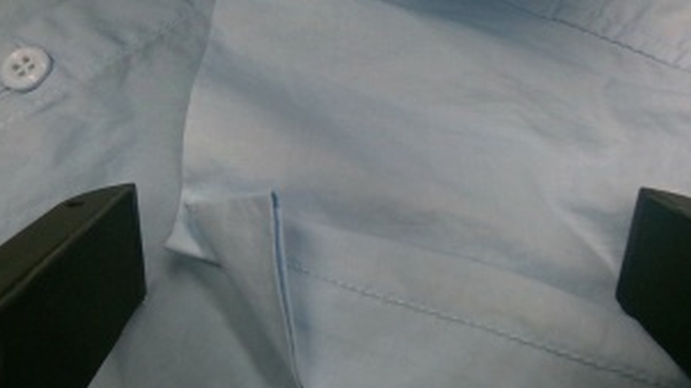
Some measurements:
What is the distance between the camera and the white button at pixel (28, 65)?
~10.4 centimeters
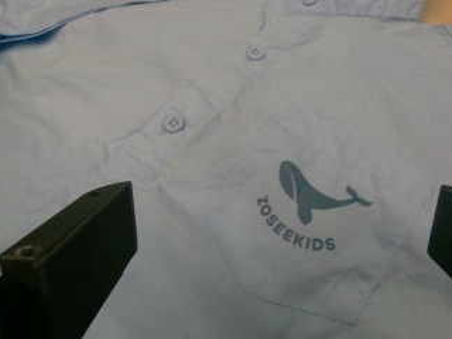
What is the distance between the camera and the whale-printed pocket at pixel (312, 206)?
~15.2 centimeters
